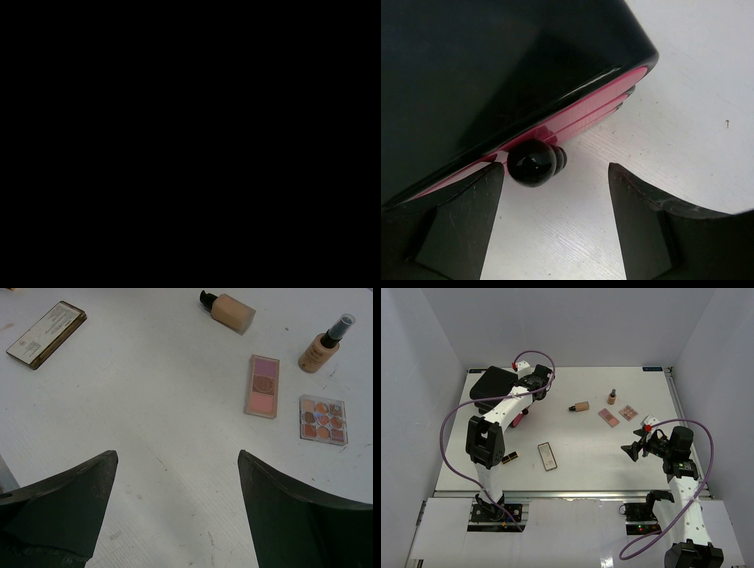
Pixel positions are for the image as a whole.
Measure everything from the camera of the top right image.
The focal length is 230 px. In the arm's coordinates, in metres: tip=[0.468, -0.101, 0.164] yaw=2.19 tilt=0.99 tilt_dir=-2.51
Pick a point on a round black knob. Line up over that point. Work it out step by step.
Round black knob: at (531, 164)
Spot straight below the gripper: (554, 168)
Gap right in the image ≈ -0.013 m
Gap up in the image ≈ 0.002 m
Image right, in the arm's axes = (cos(yaw), sin(yaw)) = (cos(2.19), sin(2.19)) = (-0.580, 0.814)
Image up, in the arm's axes = (-sin(yaw), cos(yaw)) = (-0.814, -0.580)
Move = gap right × image right + gap up × image up = -0.013 × (-0.580, 0.814) + 0.002 × (-0.814, -0.580) = (0.006, -0.012) m
Goal = tip + move = (0.468, -0.101) + (0.006, -0.012) = (0.474, -0.113) m
Length of the move = √(0.006² + (-0.012)²) = 0.013 m
Lined up before the move (within 0.02 m)? 0.013 < 0.02, so yes
